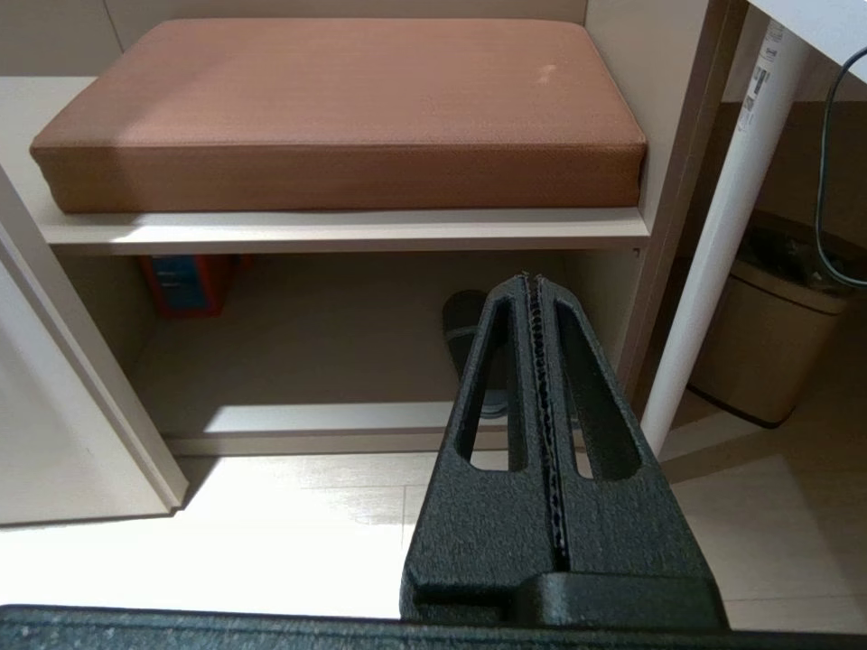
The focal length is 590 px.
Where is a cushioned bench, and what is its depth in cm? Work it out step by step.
Pixel: (344, 108)
Edges: (54, 117), (630, 111)
Apparent size = √((630 - 54)² + (117 - 111)²) = 576 px
Physical size ≈ 66.8 cm
Distance = focal length · physical size / apparent size = 590 · 66.8 / 576 = 68.4 cm
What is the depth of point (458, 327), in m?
1.024
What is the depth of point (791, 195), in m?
1.152
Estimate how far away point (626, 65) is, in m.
0.744
